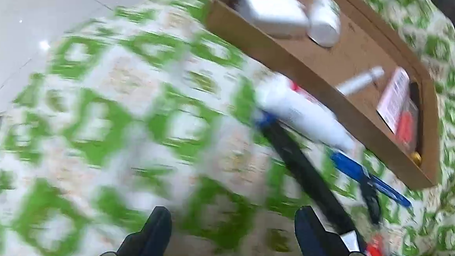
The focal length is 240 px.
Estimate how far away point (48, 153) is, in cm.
11.1
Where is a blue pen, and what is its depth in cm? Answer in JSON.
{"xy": [349, 167], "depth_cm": 19.3}
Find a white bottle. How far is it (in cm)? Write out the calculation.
Location: (308, 118)
Edge pixels: (297, 131), (315, 102)
Apparent size = sqrt((315 - 297)**2 + (131 - 102)**2) = 34 px
True size ~ 2.5 cm
Depth = focal length * true size / apparent size = 240 * 2.5 / 34 = 17.6 cm
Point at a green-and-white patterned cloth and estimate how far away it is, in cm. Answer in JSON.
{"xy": [134, 118], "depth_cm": 12.8}
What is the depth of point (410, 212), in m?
0.219
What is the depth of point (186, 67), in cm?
15.7
